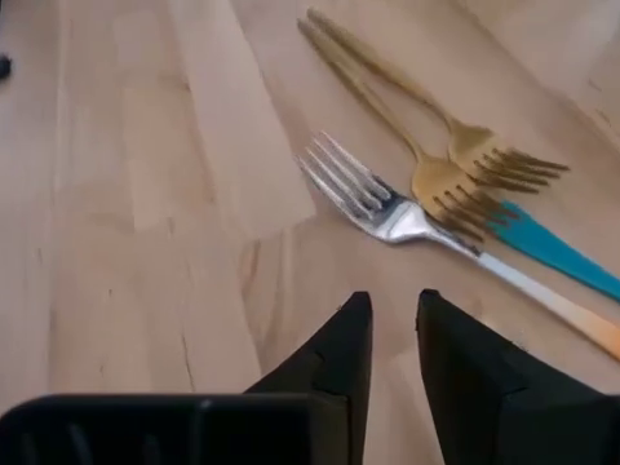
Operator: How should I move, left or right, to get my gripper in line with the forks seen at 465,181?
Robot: Right
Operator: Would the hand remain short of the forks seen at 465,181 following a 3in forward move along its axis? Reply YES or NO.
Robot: YES
